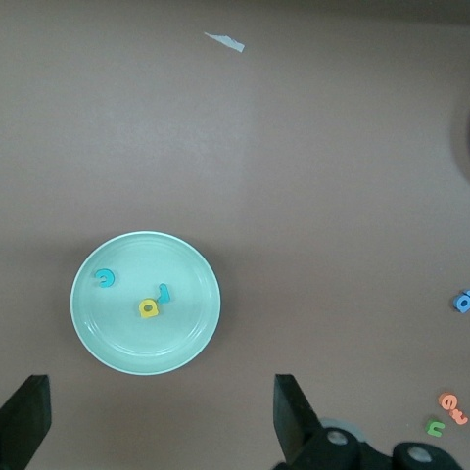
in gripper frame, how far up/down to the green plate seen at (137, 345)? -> down 4.6 in
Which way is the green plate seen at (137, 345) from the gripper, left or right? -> left
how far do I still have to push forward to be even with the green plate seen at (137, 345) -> 14.0 in
